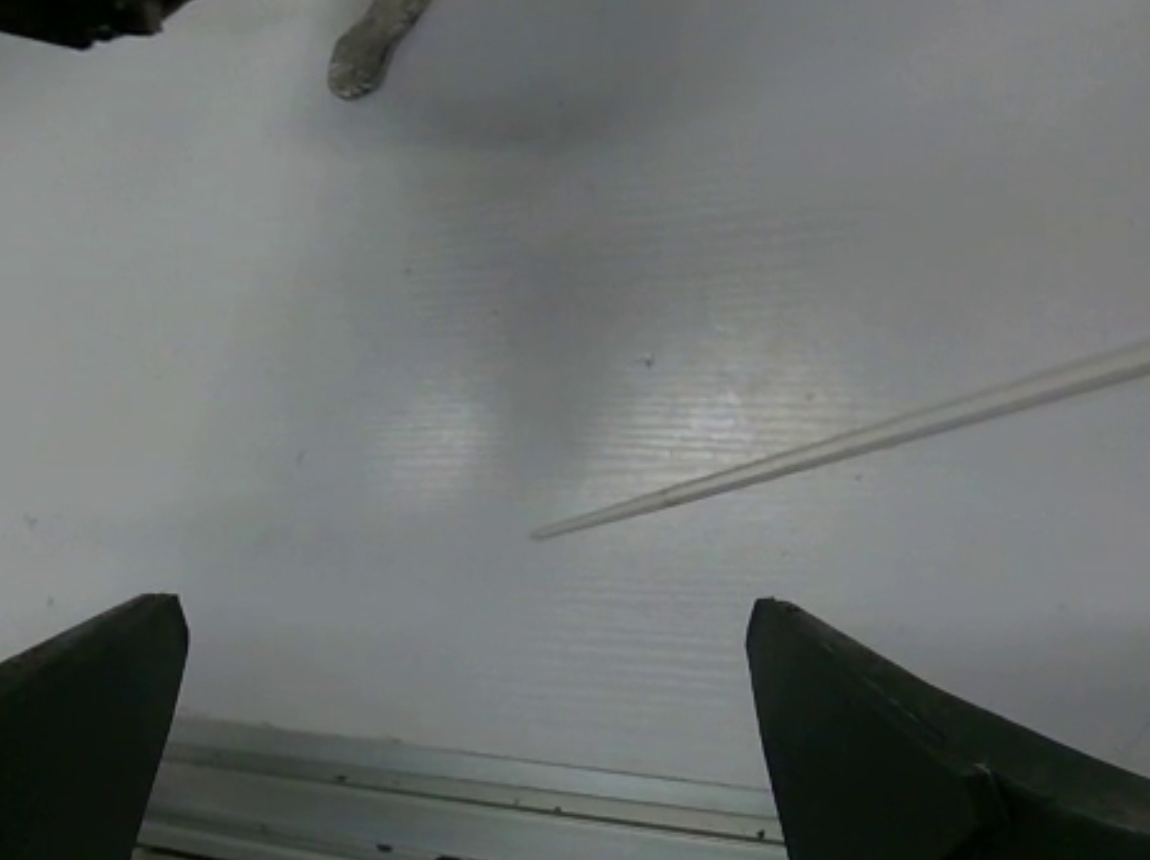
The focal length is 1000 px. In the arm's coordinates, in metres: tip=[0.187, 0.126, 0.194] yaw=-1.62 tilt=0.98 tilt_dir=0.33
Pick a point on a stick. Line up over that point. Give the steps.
Stick: pixel (1105, 374)
Where the gripper would land: (774, 563)
Offset right in the image ~ 0.089 m
Offset up in the image ~ 0.053 m
Image right, in the arm's axes = (cos(yaw), sin(yaw)) = (cos(-1.62), sin(-1.62)) = (-0.049, -0.999)
Image up, in the arm's axes = (-sin(yaw), cos(yaw)) = (0.999, -0.049)
Move = offset right * image right + offset up * image up = 0.089 * (-0.049, -0.999) + 0.053 * (0.999, -0.049) = (0.049, -0.092) m
Goal = tip + move = (0.187, 0.126) + (0.049, -0.092) = (0.236, 0.034) m
Length of the move = sqrt(0.049**2 + (-0.092)**2) = 0.104 m
Lined up before the move (within 0.02 m)? 0.104 >= 0.02, so no
